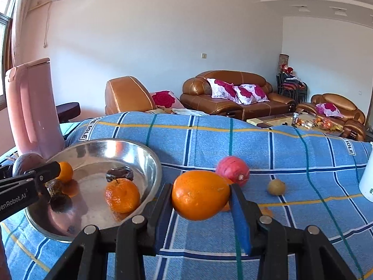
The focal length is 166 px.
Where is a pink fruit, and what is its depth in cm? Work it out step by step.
Position in the image: (232, 169)
Edge pixels: (219, 161), (249, 177)
Size in the image = √((249 − 219)² + (177 − 161)²) = 34 px
Real size ≈ 5.0 cm
Distance from the camera = focal length × real size / size in the image = 166 × 5.0 / 34 = 24.4 cm
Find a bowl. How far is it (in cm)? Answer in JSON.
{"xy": [144, 153], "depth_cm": 26.5}
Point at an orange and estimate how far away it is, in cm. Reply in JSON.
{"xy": [200, 194], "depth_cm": 9.9}
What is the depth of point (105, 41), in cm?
163.7
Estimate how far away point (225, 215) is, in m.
0.200
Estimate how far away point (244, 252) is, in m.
0.148
